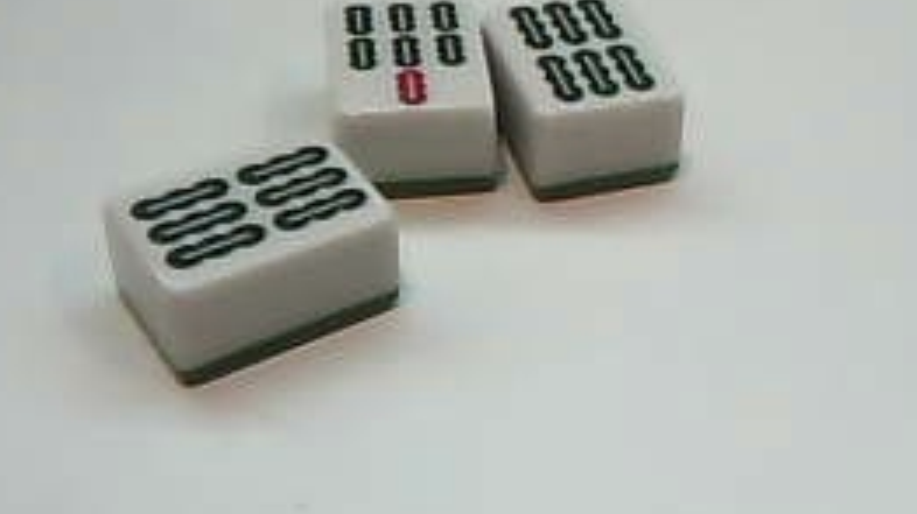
The breadth of the white mahjong tile at (246, 257) is about 48 millimeters.
The distance between the lens and the white mahjong tile at (246, 257) is 278 millimeters.
